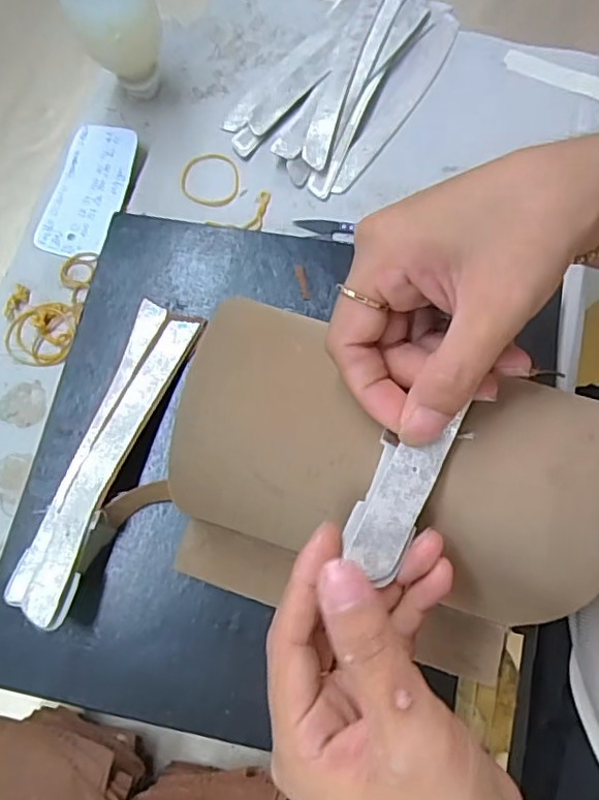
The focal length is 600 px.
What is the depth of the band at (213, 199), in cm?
44.1
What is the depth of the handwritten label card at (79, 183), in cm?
43.2
